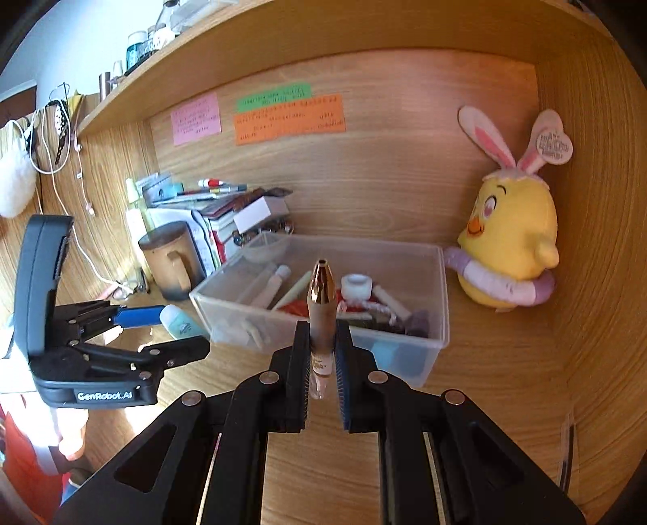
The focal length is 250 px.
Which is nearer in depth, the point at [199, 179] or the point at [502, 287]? the point at [502, 287]
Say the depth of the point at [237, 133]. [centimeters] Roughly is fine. 41 cm
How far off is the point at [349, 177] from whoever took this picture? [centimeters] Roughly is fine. 39 cm
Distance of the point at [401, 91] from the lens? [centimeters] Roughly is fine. 29 cm
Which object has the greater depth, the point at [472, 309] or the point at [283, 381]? the point at [472, 309]
